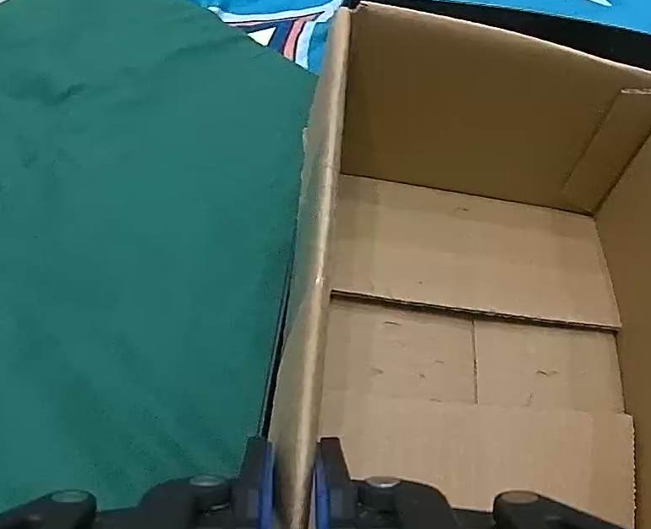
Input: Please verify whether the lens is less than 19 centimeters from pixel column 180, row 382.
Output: no
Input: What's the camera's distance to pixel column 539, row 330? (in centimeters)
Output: around 25 centimeters
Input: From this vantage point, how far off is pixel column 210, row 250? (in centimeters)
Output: around 29 centimeters
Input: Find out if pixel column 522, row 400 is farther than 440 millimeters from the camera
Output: no
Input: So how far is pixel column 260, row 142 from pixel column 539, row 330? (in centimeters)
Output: around 18 centimeters
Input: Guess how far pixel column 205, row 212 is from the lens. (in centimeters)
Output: around 31 centimeters
